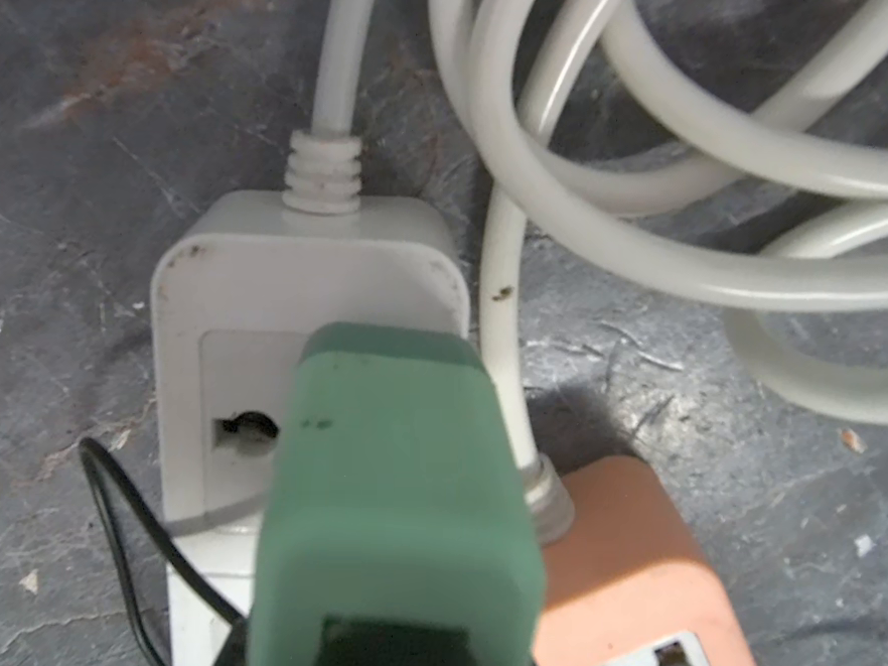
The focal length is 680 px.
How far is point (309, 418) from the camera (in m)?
0.080
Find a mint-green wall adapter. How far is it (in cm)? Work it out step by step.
Position in the image: (398, 537)
Opposite edges: (256, 590), (536, 619)
Apparent size = sqrt((536 - 256)**2 + (619 - 590)**2) = 281 px
True size ~ 2.7 cm
Depth = focal length * true size / apparent size = 680 * 2.7 / 281 = 6.5 cm
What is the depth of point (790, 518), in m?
0.146
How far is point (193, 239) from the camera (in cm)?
10.3
